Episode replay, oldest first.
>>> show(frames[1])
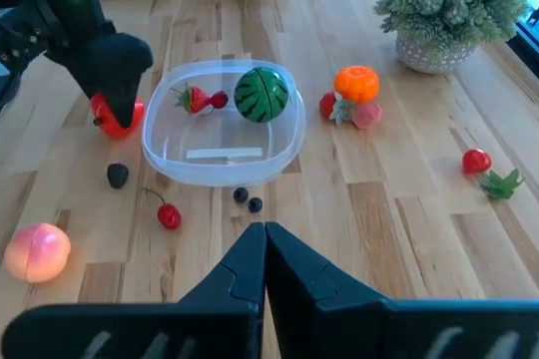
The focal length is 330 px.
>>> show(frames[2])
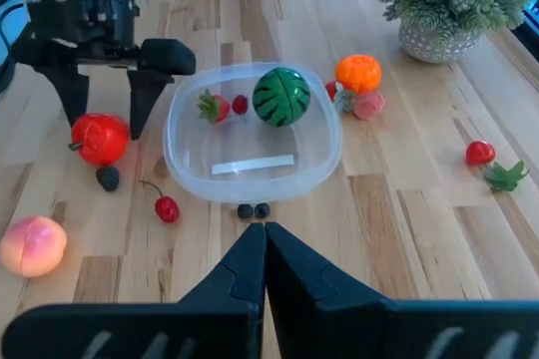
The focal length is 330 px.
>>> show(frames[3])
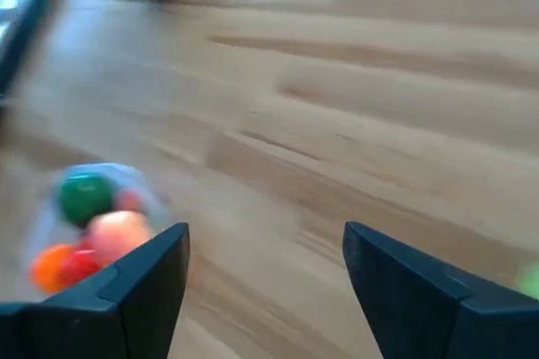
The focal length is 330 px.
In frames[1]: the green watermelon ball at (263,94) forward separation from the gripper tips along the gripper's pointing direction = 259 mm
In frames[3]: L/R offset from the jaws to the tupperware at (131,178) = 124 mm to the left
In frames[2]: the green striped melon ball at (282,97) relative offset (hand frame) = 36 mm to the right; 19 mm up; 245 mm forward
